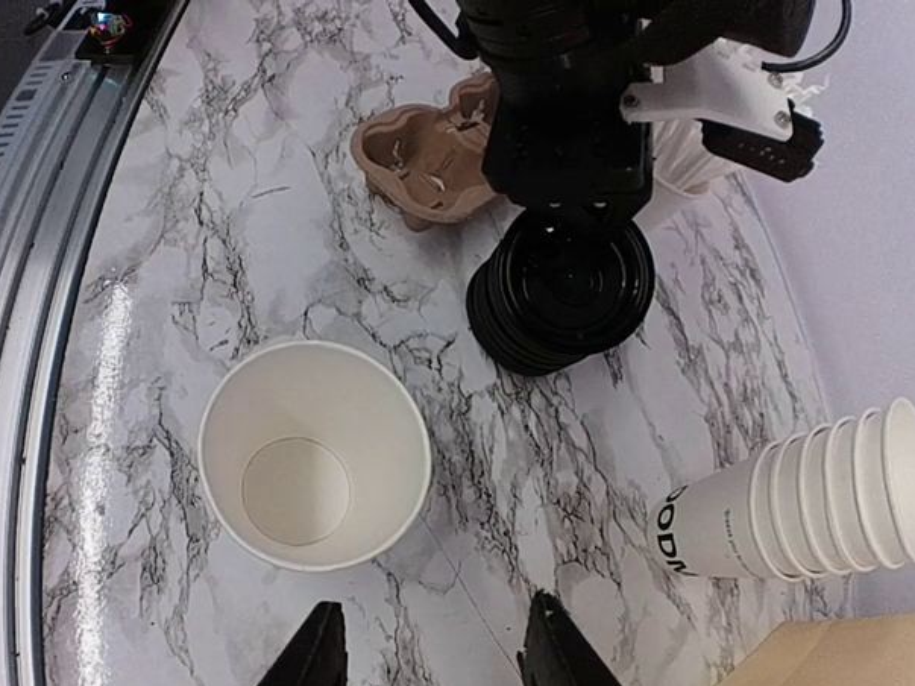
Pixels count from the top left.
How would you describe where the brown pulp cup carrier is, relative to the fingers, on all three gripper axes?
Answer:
9 mm to the left, then 63 mm up, then 369 mm forward
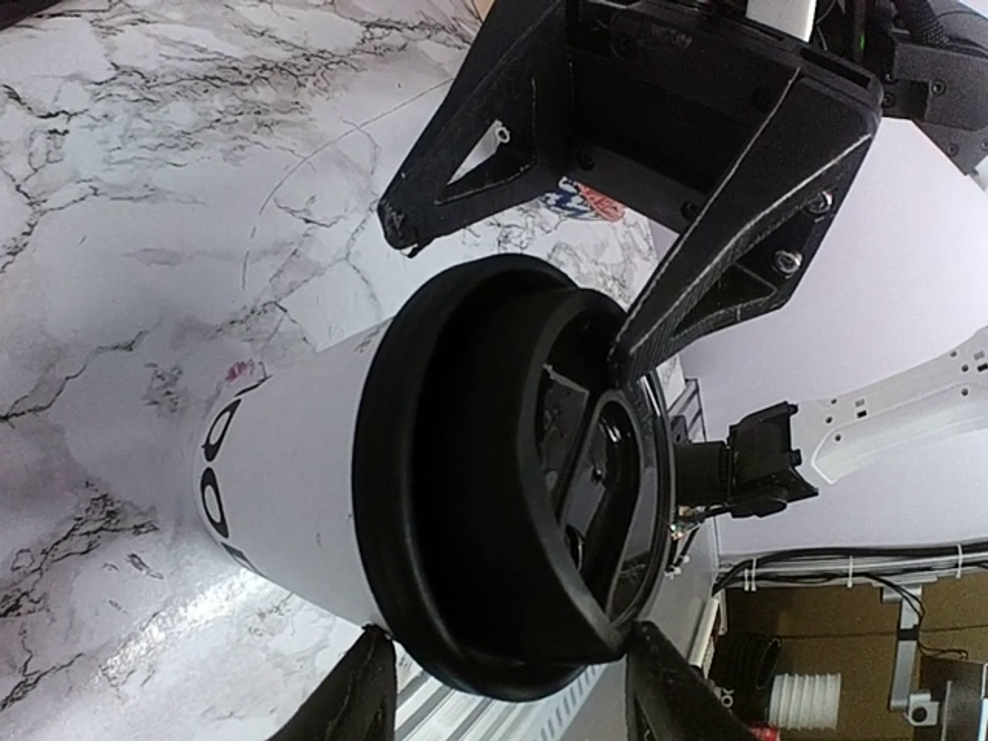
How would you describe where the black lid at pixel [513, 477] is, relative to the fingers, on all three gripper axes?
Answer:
0 mm to the right, then 46 mm up, then 5 mm back
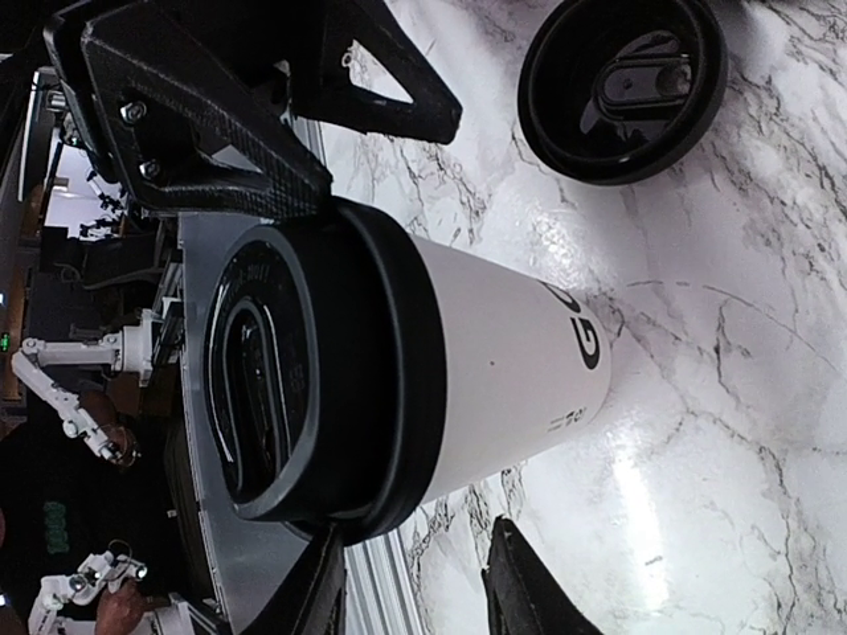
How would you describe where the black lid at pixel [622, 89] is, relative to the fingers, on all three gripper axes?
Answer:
81 mm to the right, then 101 mm up, then 111 mm forward
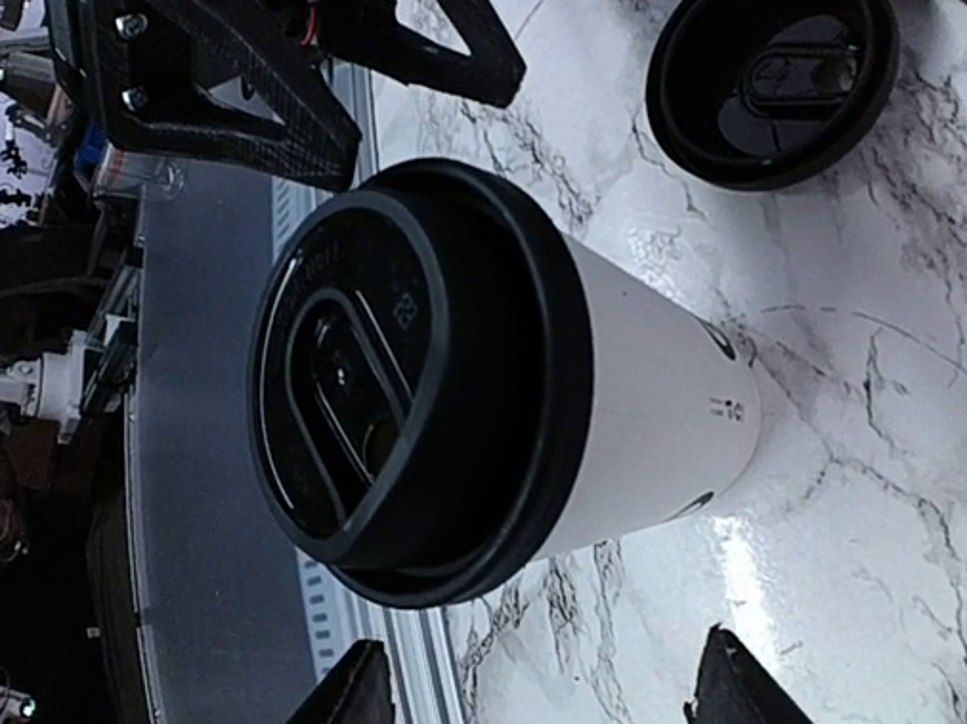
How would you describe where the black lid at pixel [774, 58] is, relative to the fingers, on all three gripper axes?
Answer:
80 mm to the right, then 86 mm up, then 157 mm forward
